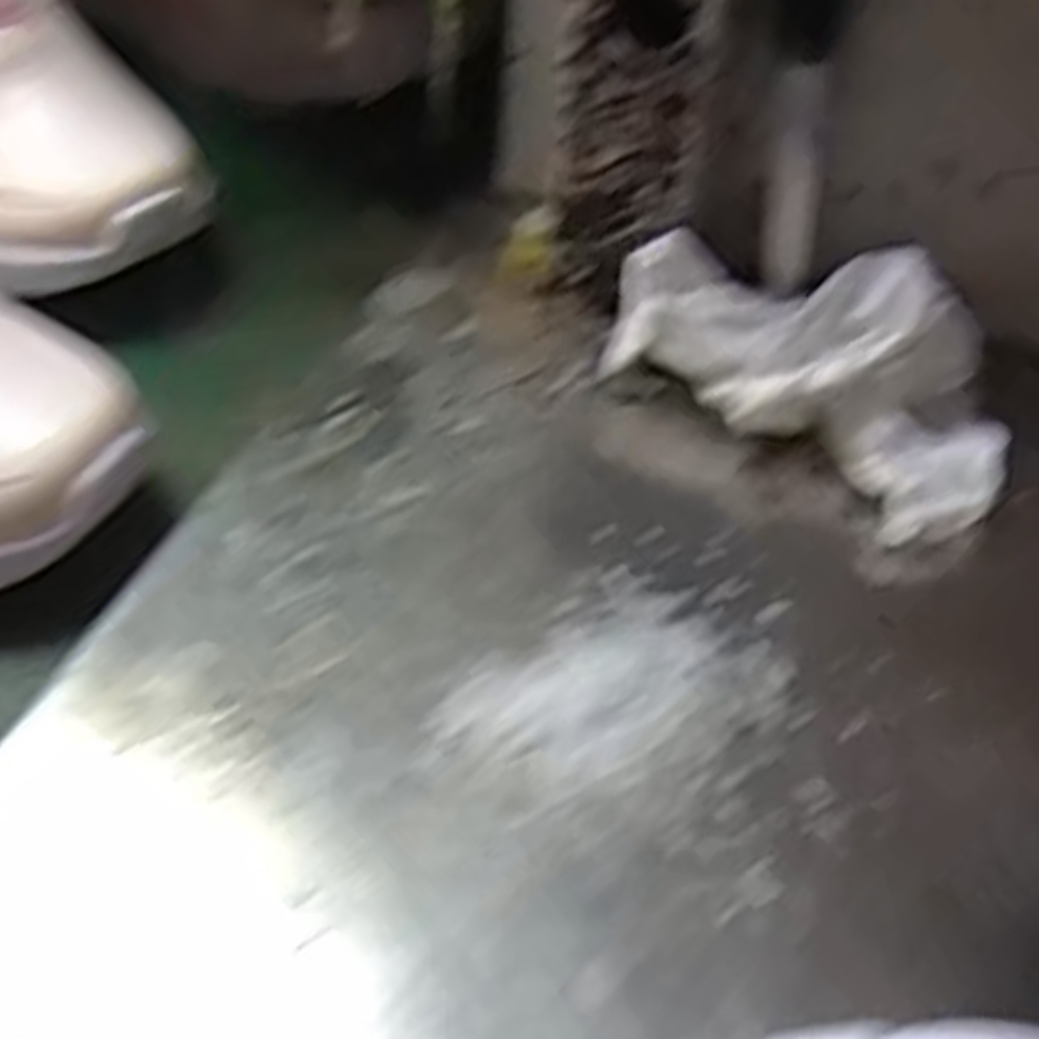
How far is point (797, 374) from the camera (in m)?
0.360
